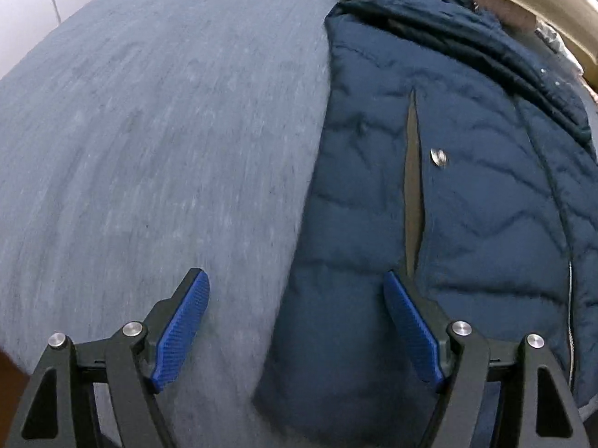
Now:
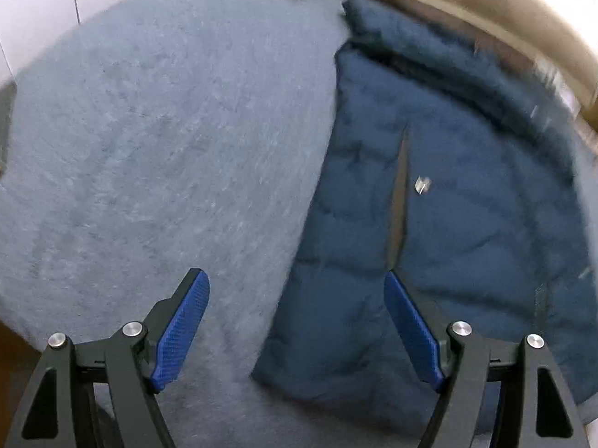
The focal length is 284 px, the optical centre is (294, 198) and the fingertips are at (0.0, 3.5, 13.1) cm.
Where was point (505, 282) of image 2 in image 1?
[535, 264]
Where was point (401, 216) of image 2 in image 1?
[417, 197]
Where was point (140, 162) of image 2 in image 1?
[112, 163]
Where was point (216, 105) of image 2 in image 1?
[192, 89]
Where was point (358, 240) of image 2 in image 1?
[367, 231]
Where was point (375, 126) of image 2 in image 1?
[377, 94]
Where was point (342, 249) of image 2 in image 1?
[350, 243]
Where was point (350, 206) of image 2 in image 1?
[356, 189]
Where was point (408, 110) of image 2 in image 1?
[412, 74]
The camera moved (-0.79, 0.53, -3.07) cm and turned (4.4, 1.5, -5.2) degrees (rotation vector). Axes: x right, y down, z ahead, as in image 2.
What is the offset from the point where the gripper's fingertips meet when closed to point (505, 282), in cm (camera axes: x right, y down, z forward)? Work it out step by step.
In image 1: (535, 264)
Lens distortion: too large to triangulate
Depth ≈ 16.8 cm
Right of the camera ≈ 16.4 cm
Down from the camera ≈ 6.5 cm
Offset = (right, down, depth) − fingertips = (16.4, 6.5, 16.8) − (0.0, 3.5, 13.1) = (16.4, 3.0, 3.7) cm
Would the fingertips close on that exact spot? no
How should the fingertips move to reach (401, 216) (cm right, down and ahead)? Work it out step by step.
In image 1: (417, 197)
Lens distortion: small
With the camera's turn undone = (417, 197) rotated by (-4.4, -1.5, 5.2) degrees = (407, 229)
Disparity in y = 229 − 216 = 13 px
Pixels from centre = 229 − 198 = 31 px
Depth = (focal length × move down − pixels from centre × move ahead) ÷ disparity = (284 × 0.53 − 31 × (-3.07)) ÷ 13 = (150.52 − (-95.17)) ÷ 13 = 245.69 ÷ 13 = 18.9 cm
Right of the camera ≈ 7.5 cm
Down from the camera ≈ 1.2 cm
Offset = (right, down, depth) − fingertips = (7.5, 1.2, 18.9) − (0.0, 3.5, 13.1) = (7.5, -2.3, 5.8) cm
Would the fingertips close on that exact spot? no
